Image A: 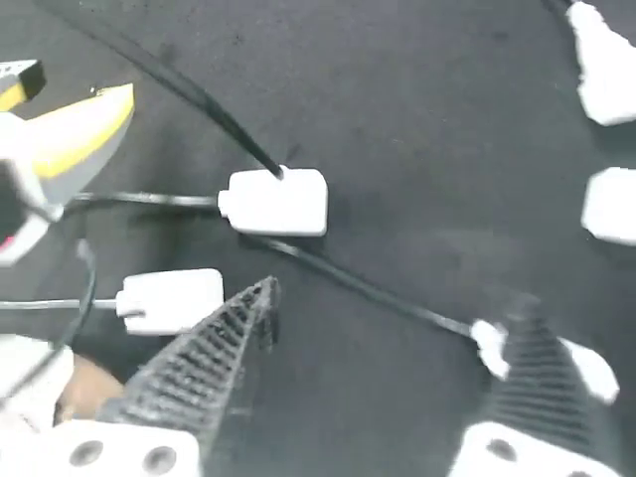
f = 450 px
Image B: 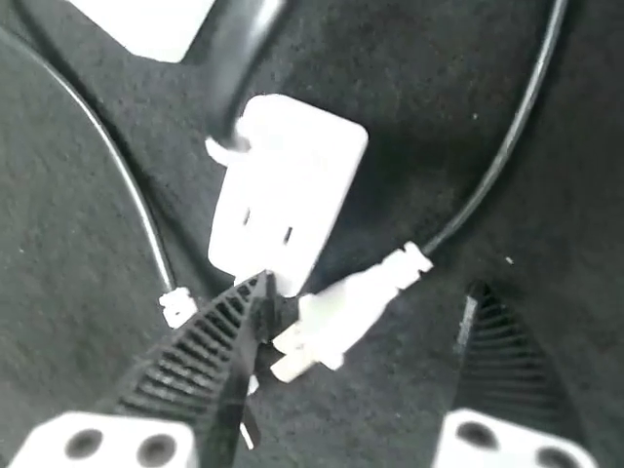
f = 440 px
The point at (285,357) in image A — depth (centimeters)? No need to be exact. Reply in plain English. I'd estimate 24 centimeters.
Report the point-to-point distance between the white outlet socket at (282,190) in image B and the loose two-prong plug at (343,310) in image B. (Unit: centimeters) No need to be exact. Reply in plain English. That's roughly 4 centimeters.
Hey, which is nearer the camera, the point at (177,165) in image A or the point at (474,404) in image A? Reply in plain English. The point at (474,404) in image A.
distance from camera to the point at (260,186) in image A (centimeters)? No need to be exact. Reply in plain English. Around 23 centimeters.
